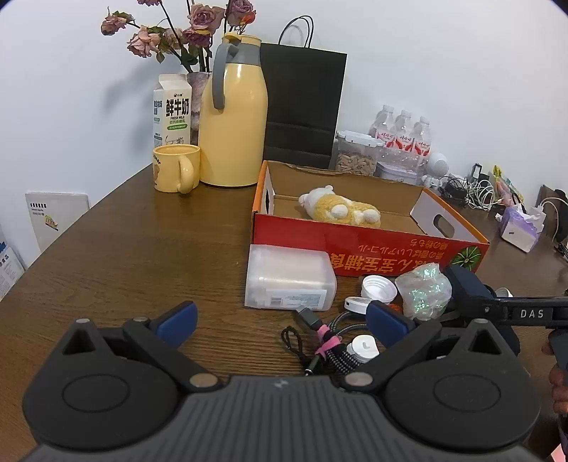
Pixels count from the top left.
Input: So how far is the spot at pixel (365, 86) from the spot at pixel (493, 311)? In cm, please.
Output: Around 68.2 cm.
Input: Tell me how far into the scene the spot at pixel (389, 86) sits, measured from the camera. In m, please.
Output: Somewhere near 0.636 m.
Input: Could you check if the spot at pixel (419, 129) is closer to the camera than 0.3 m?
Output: no
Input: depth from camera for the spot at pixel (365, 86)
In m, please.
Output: 0.642 m, roughly.
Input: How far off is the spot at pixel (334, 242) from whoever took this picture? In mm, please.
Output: That's 284 mm.
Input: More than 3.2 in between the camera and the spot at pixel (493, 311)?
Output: yes
